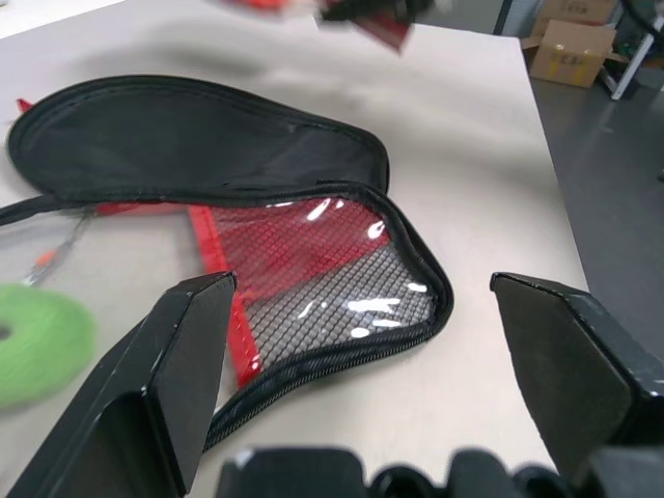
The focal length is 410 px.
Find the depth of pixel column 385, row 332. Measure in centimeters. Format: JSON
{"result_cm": 19.8}
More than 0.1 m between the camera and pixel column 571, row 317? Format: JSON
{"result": false}
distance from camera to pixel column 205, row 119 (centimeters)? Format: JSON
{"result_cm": 33.6}
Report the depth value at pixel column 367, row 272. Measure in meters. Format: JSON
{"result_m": 0.228}
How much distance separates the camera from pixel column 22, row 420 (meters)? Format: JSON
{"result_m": 0.155}
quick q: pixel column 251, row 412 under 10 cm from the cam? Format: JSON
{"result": false}
